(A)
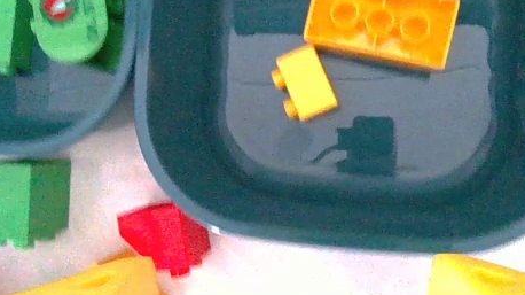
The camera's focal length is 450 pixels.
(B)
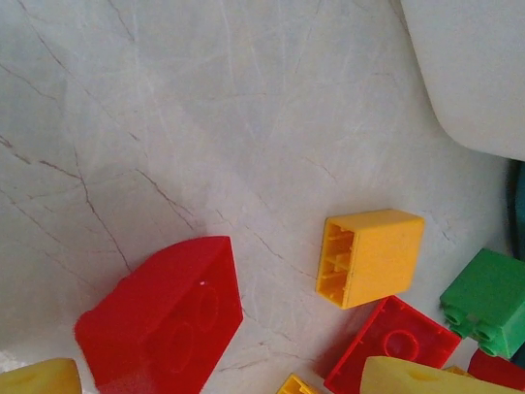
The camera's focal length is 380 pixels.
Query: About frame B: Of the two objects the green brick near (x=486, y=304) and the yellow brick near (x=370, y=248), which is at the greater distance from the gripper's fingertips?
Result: The green brick.
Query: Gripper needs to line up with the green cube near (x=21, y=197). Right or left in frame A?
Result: Left.
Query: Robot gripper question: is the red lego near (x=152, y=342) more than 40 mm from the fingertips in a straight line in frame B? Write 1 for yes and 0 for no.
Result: 0
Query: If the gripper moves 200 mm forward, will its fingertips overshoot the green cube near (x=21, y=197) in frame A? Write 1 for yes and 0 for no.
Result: 1
